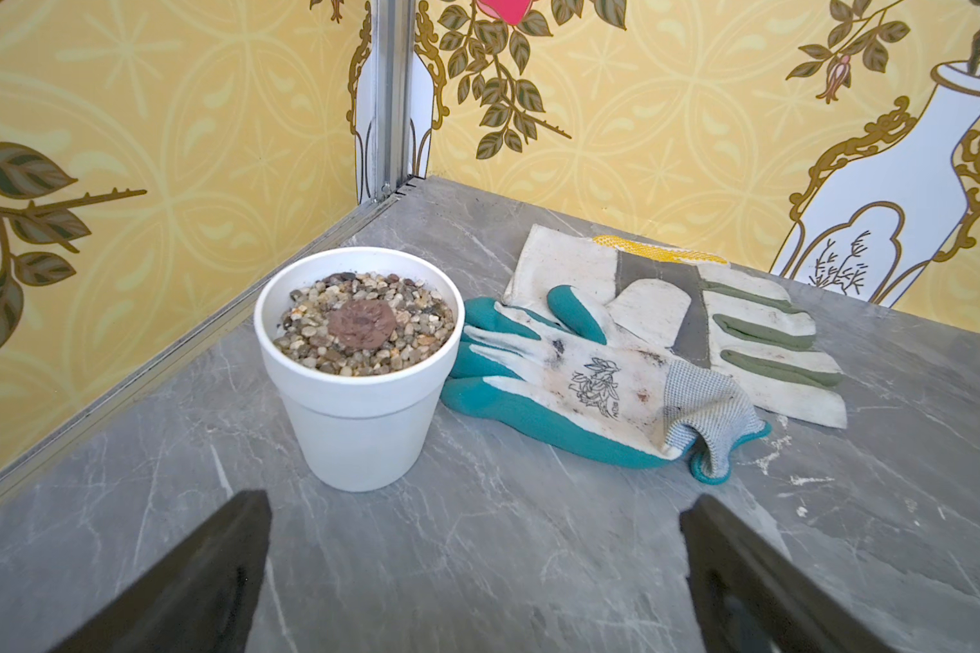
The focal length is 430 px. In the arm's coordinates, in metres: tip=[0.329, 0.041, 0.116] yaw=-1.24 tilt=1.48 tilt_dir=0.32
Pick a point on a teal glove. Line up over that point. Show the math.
Teal glove: at (598, 392)
Where the gripper would land: below the image
Gap right in the image ≈ 0.098 m
Gap up in the image ≈ 0.142 m
Image right, in the arm's axes = (cos(yaw), sin(yaw)) = (cos(-1.24), sin(-1.24)) = (0.325, -0.946)
Image up, in the arm's axes = (-sin(yaw), cos(yaw)) = (0.946, 0.325)
Move = gap right × image right + gap up × image up = 0.098 × (0.325, -0.946) + 0.142 × (0.946, 0.325) = (0.166, -0.047) m
Target = tip + move = (0.329, 0.041) + (0.166, -0.047) = (0.495, -0.006) m
Length of the move = √(0.166² + (-0.047)²) = 0.173 m
Lined up before moving (within 0.02 m)? 0.173 ≥ 0.02, so no
